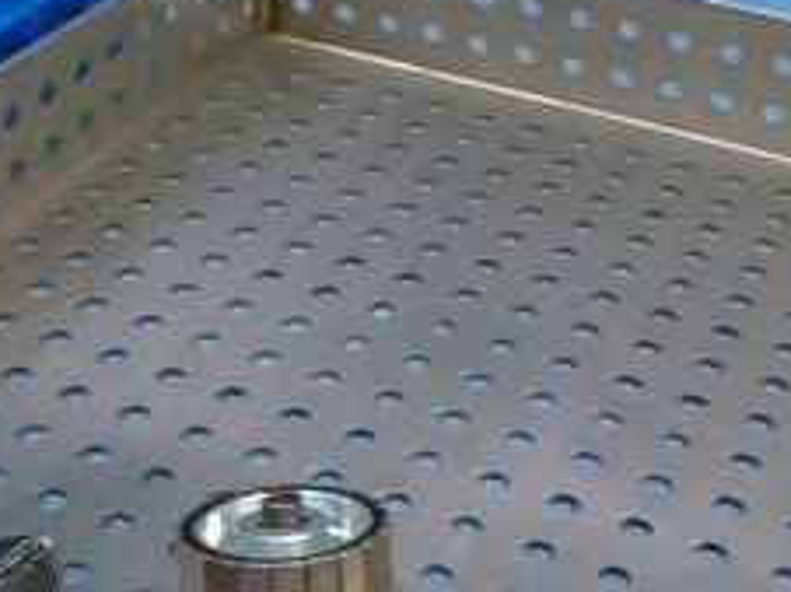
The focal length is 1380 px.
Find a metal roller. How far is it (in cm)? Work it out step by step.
Location: (285, 565)
Endpoints: (187, 591), (390, 575)
Apparent span = √((390 - 187)² + (591 - 575)²) = 204 px
Physical span ≈ 3.4 cm
Depth = focal length × physical span / apparent span = 1380 × 3.4 / 204 = 23.0 cm
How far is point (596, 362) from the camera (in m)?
0.314
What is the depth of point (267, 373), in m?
0.308
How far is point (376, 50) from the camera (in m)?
0.433
